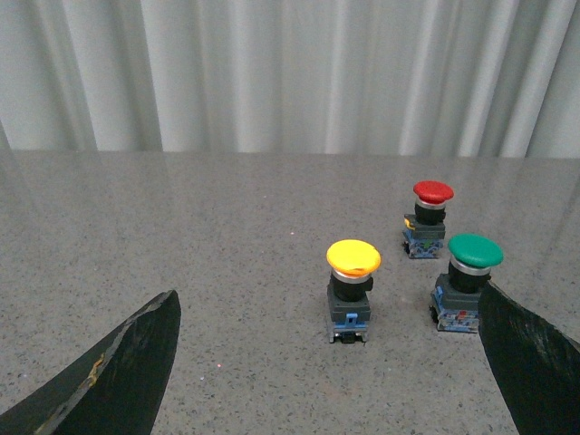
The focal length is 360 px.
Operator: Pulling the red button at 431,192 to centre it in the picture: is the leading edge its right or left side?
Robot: left
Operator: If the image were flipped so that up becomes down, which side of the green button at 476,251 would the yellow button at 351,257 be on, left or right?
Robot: left
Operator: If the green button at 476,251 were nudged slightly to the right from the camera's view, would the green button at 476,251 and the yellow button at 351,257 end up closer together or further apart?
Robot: further apart
